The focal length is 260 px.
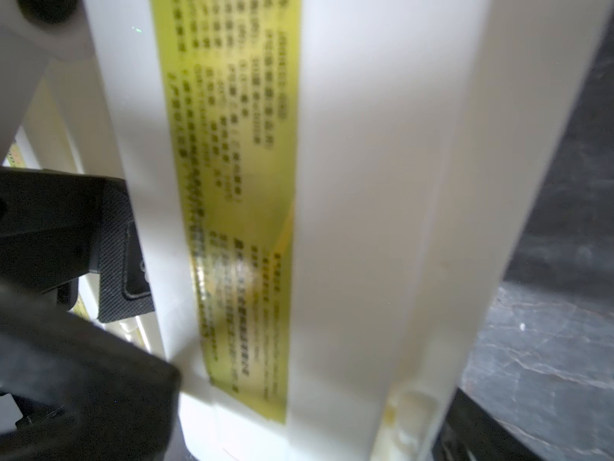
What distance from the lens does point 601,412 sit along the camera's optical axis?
0.113 m

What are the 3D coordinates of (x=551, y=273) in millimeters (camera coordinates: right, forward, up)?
(101, 107, -17)

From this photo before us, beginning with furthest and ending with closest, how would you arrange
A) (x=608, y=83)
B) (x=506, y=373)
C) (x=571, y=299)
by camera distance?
(x=506, y=373) > (x=571, y=299) > (x=608, y=83)

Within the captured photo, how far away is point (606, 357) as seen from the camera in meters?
0.106

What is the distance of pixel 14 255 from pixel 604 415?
243 millimetres

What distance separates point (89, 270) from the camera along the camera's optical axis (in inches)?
4.71

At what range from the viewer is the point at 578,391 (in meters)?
0.115

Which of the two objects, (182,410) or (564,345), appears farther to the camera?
(564,345)

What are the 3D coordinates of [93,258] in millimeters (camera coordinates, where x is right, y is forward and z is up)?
(-99, 121, -12)

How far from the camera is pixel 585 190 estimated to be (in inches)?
3.70

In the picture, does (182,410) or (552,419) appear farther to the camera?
(552,419)

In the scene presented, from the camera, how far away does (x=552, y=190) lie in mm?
98

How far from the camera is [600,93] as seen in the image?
8.5 cm

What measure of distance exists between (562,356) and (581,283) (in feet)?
0.112

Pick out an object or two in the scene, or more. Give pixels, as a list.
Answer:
- dispenser (367, 159)

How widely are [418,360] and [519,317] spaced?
0.091 meters

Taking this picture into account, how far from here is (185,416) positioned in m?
0.090

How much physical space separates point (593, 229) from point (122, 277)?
7.80 inches
